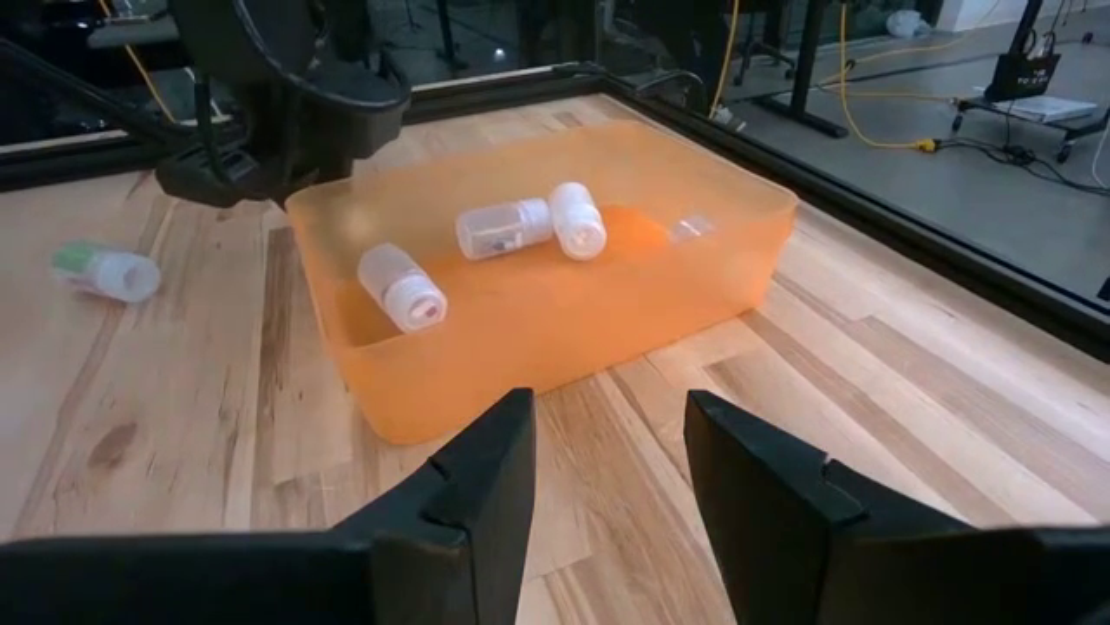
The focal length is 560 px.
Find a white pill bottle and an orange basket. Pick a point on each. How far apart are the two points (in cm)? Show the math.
White pill bottle: pixel (576, 216), depth ≈ 36.2 cm
Orange basket: pixel (552, 315), depth ≈ 24.8 cm
Difference in the image plane ≈ 6.5 cm
Depth difference = 36.2 - 24.8 = 11.4 cm
Straight-line distance = sqrt(difference in the image plane^2 + depth difference^2) = sqrt(6.5^2 + 11.4^2) = 13.1 cm
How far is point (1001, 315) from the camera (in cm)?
31.9
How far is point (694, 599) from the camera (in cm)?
19.7
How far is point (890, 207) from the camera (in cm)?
39.4
